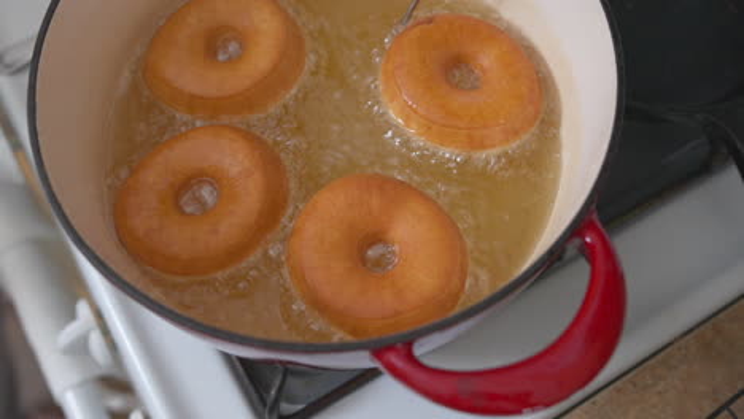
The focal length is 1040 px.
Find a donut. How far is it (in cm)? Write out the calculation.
Position in the image: (368, 238)
Opposite edges: (291, 234), (465, 281)
Size in the image = sqrt((465 - 291)^2 + (281 - 234)^2) = 180 px
Actual size ≈ 8.8 cm
Depth = focal length * actual size / size in the image = 1040 * 8.8 / 180 = 50.8 cm
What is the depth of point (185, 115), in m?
0.57
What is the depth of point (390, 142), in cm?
57.3
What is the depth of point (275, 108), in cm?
57.9
